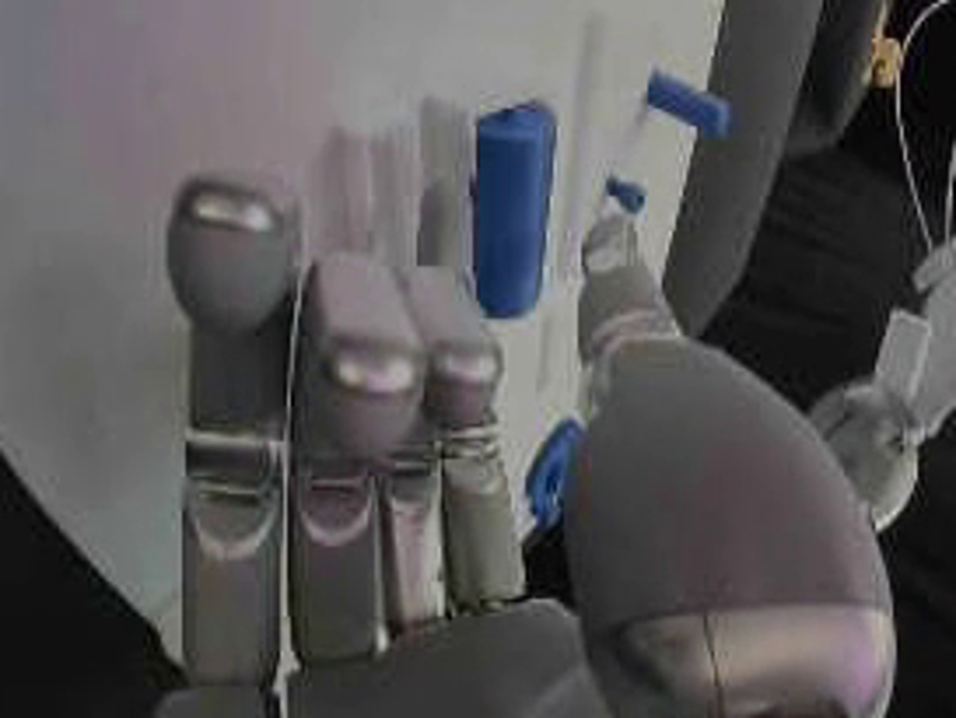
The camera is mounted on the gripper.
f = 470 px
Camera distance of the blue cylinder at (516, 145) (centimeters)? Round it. 13
